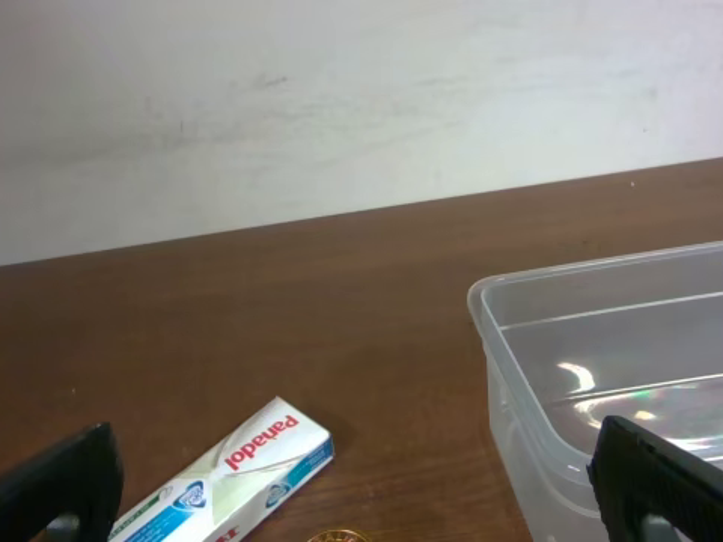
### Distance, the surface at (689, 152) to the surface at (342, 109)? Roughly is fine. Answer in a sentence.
The 3D distance between the surface at (689, 152) and the surface at (342, 109) comes to 18 inches.

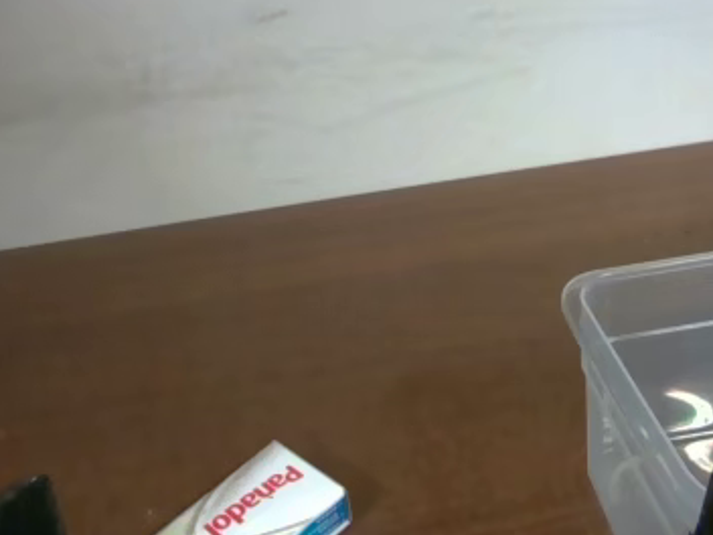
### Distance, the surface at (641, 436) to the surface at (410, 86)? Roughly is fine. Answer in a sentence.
The 3D distance between the surface at (641, 436) and the surface at (410, 86) comes to 17 inches.

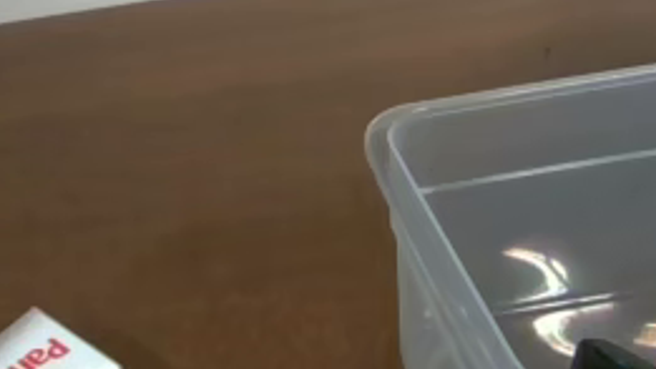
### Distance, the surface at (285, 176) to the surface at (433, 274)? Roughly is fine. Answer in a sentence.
The 3D distance between the surface at (285, 176) and the surface at (433, 274) comes to 8 inches.

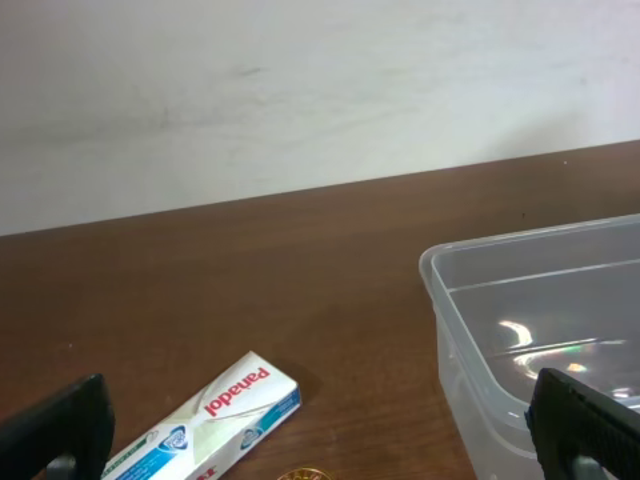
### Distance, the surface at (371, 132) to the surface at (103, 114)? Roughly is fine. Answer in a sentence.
The 3D distance between the surface at (371, 132) and the surface at (103, 114) comes to 14 inches.

